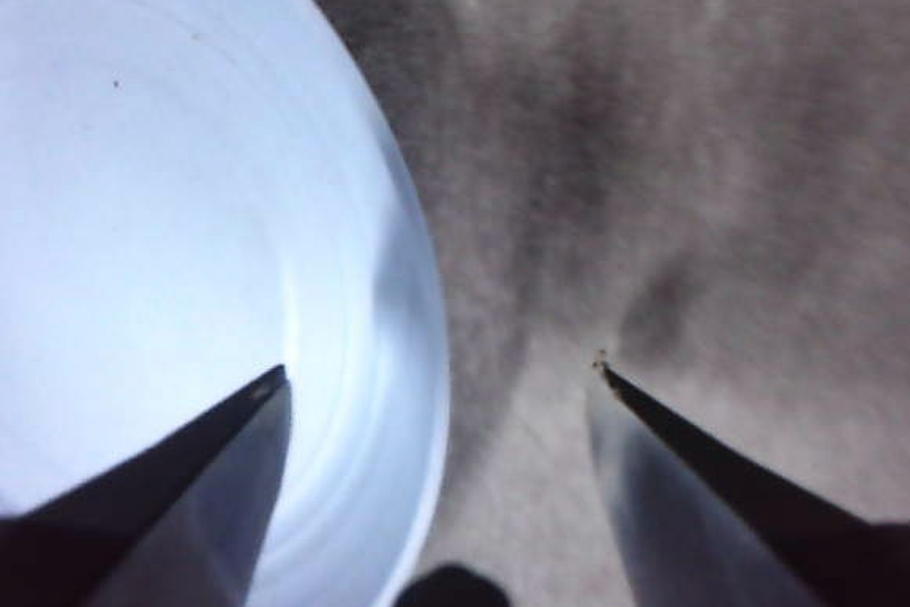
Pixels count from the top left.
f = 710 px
Teleop check — nudging the hand 4in forward, would it still be short of the plate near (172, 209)? Answer in JSON. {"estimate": false}
Would the tool's pointing direction hit within 1in of the plate? Answer in JSON. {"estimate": false}
